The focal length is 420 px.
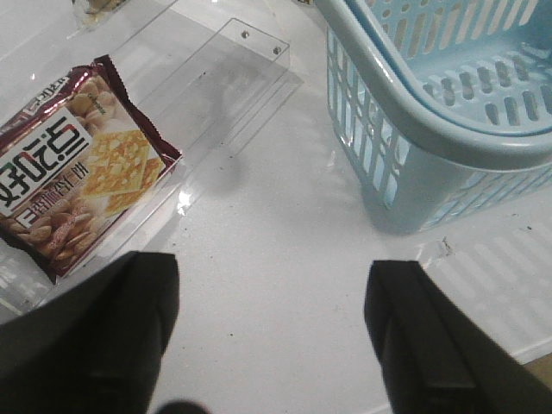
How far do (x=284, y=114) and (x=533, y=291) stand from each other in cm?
27.7

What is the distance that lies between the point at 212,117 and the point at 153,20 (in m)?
0.172

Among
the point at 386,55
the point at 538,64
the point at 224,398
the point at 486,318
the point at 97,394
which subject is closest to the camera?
the point at 97,394

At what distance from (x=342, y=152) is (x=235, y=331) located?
0.647 feet

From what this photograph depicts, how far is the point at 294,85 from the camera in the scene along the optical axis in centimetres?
46.6

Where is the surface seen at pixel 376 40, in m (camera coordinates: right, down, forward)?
(0.055, -0.082, 0.236)

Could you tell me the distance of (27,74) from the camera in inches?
19.17

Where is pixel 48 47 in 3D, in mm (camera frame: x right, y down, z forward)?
(-271, -167, 508)

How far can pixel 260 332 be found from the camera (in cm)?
33.9

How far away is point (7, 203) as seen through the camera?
0.952 ft

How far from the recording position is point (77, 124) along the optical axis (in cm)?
30.9

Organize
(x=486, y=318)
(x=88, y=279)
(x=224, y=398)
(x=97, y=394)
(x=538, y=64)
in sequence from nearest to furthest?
(x=97, y=394)
(x=88, y=279)
(x=224, y=398)
(x=486, y=318)
(x=538, y=64)

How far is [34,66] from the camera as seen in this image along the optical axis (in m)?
0.493

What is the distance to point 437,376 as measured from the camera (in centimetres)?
7.2

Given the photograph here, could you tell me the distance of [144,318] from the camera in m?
0.086

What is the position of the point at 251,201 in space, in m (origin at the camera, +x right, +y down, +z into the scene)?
(-0.024, 0.013, 0.398)

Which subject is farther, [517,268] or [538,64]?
[538,64]

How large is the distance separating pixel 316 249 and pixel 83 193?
0.642 ft

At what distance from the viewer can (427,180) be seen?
0.276m

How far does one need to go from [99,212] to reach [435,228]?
11.33 inches

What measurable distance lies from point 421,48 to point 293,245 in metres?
0.242

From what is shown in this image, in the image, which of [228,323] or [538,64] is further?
[538,64]

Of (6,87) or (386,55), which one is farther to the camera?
(6,87)
